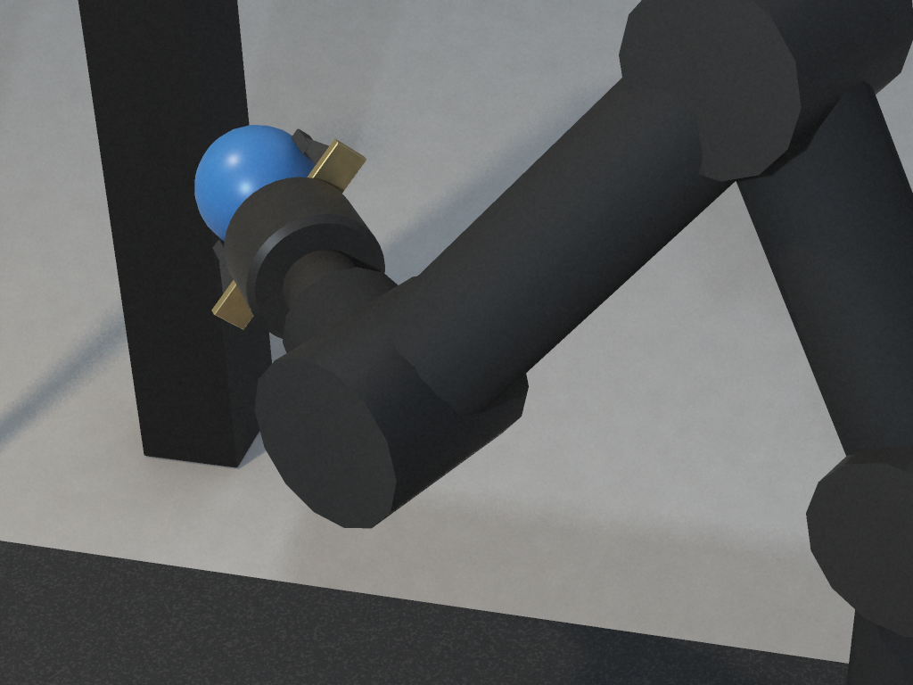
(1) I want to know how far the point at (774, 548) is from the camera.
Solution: Looks like 2.29 metres.
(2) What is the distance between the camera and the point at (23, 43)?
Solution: The point at (23, 43) sits about 3.78 metres away.
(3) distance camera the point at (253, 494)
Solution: Close to 2.41 metres.
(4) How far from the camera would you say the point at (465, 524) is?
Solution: Looks like 2.35 metres.
